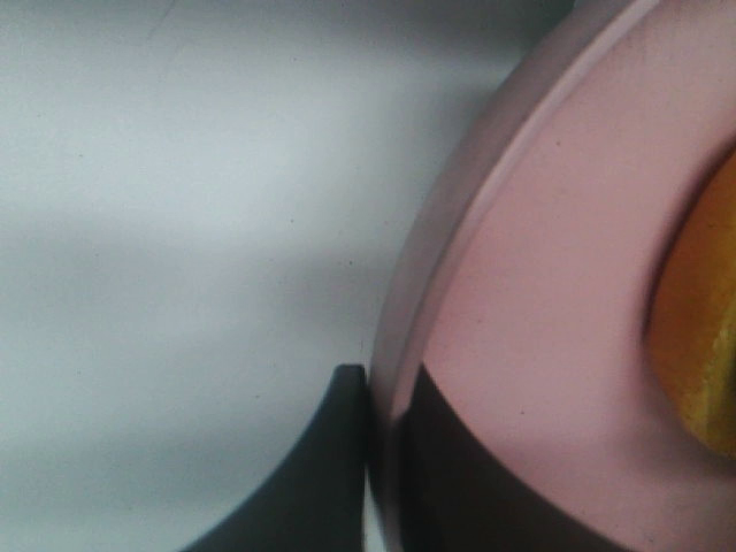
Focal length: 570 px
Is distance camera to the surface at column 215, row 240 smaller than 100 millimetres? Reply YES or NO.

NO

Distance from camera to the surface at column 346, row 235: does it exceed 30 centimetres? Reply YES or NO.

NO

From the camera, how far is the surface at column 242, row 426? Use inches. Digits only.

8.3

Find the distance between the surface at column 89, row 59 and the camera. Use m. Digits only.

0.167

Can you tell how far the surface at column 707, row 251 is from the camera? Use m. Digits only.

0.135

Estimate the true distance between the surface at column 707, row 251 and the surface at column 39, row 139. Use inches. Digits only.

7.0

